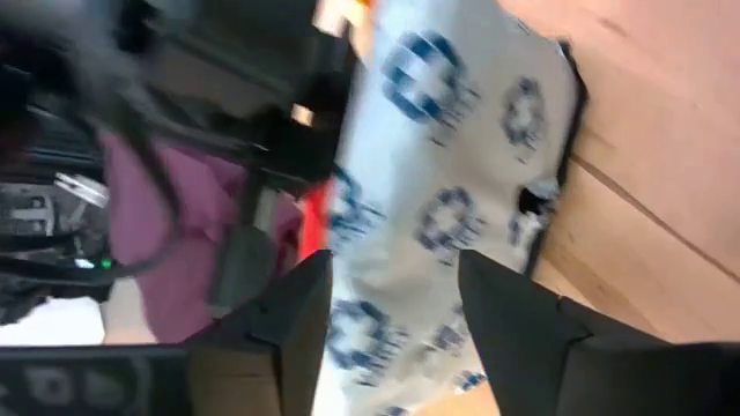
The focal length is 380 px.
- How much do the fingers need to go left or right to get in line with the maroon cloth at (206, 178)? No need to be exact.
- I'd say 0.14 m to the left.
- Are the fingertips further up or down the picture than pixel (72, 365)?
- In the picture, the fingertips appear further up.
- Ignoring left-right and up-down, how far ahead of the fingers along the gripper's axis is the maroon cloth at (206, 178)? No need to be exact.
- 0.19 m forward.
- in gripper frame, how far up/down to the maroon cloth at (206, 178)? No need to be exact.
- Move the gripper 0.03 m down.
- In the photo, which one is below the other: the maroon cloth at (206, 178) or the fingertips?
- In the photo, the fingertips are below the maroon cloth at (206, 178).
